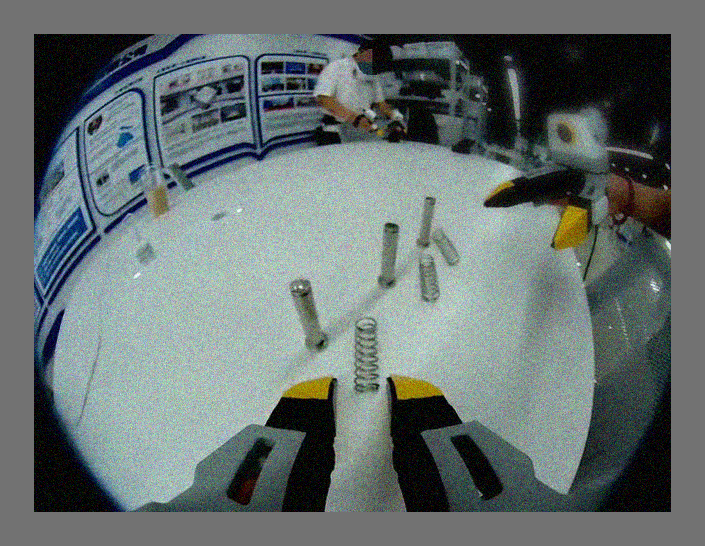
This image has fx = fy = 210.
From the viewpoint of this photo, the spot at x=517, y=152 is 3.22 metres away.
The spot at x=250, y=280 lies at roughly 0.20 metres from the camera.
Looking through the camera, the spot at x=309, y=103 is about 1.76 metres away.
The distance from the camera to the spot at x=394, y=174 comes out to 0.49 metres.
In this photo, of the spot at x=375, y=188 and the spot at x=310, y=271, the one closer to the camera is the spot at x=310, y=271.
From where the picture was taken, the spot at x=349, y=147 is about 1.00 metres away.
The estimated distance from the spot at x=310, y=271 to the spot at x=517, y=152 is 5.69 metres.
